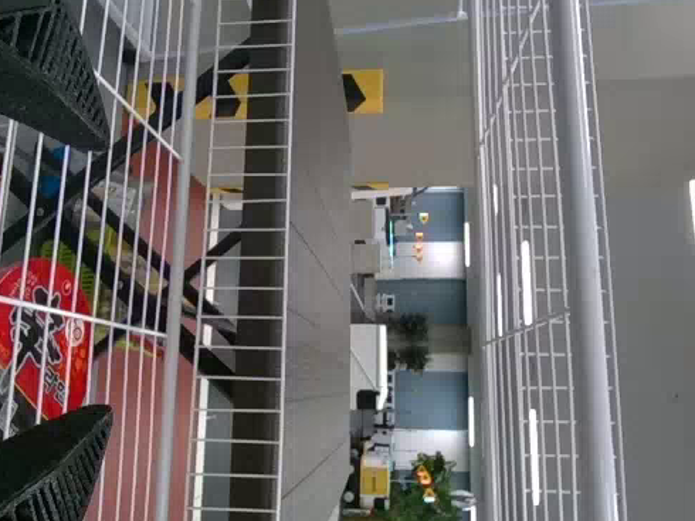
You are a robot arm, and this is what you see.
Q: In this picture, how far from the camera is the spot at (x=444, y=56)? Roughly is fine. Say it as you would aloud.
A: One hundred sixty-three centimetres.
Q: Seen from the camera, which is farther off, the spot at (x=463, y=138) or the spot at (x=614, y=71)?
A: The spot at (x=463, y=138).
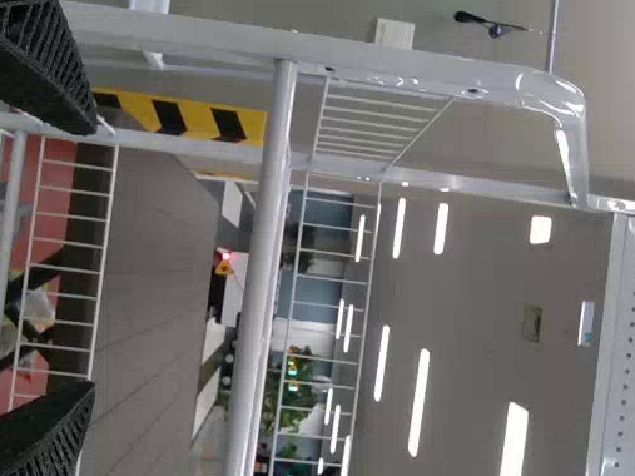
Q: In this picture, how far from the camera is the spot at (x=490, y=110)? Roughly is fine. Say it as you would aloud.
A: One hundred fifty-six centimetres.
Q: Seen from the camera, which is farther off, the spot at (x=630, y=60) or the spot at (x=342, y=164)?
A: The spot at (x=630, y=60).
